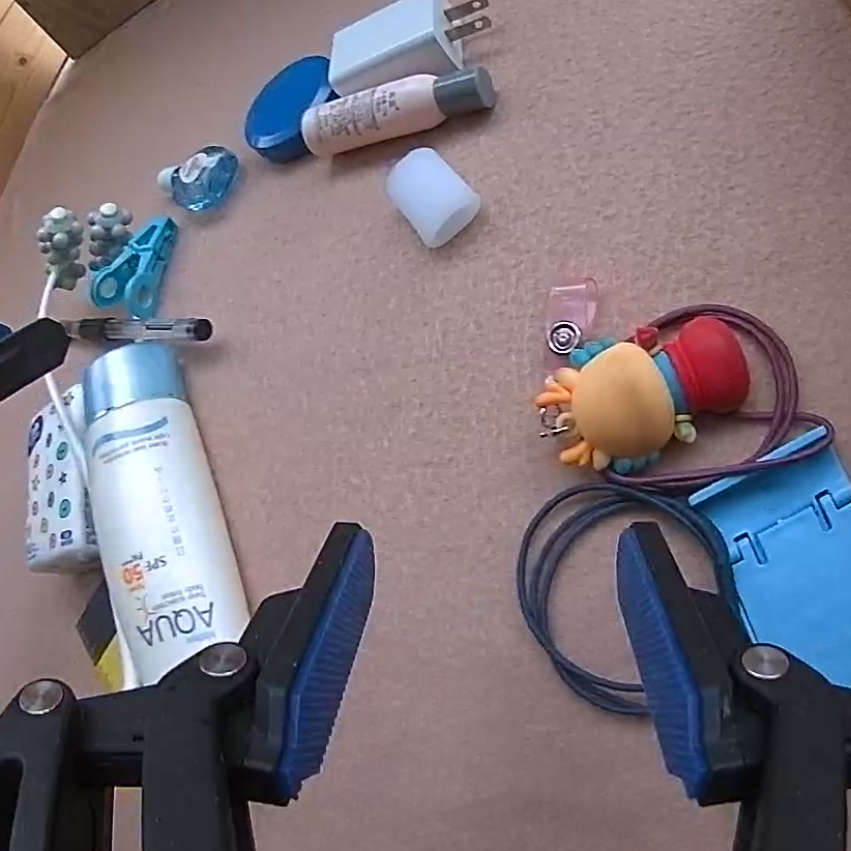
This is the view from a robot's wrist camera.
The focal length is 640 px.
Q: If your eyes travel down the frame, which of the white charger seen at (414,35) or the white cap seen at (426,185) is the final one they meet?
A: The white cap
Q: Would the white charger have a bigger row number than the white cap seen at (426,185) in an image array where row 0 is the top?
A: No
